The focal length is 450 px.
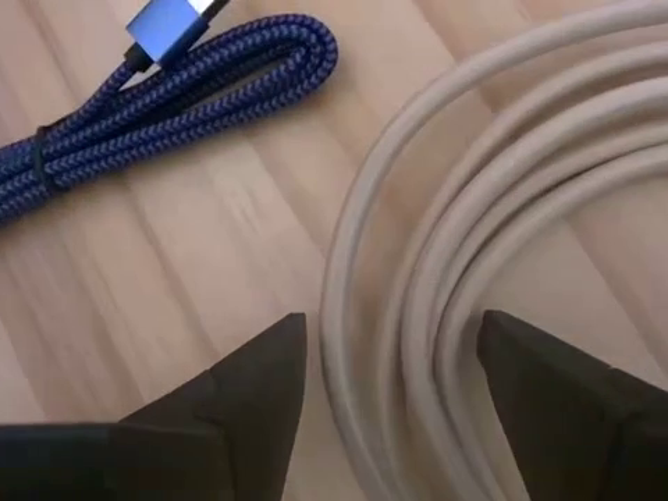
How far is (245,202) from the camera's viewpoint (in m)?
0.114

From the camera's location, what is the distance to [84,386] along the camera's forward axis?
119mm

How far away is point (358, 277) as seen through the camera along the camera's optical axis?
0.108m

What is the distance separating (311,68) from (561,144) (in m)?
0.060

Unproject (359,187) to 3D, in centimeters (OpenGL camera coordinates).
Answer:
(0.6, 1.4, -10.0)

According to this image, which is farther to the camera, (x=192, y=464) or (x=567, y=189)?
(x=567, y=189)

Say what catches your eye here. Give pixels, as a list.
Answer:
- white coiled cable [544,153]
- blue braided USB cable [125,125]

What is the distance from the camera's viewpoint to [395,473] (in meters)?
0.101

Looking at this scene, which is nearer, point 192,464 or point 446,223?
point 192,464

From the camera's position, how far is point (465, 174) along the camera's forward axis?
101 millimetres

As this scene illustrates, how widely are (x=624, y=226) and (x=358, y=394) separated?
2.84 inches

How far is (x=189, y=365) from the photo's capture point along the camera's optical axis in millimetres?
114

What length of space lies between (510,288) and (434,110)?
4.4 centimetres

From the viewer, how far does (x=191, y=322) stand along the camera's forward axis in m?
0.115

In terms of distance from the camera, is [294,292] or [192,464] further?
[294,292]

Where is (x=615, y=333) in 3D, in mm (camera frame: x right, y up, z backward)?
(63, -19, -97)

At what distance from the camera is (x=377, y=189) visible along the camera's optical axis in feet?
0.332

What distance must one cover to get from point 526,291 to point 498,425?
31 millimetres
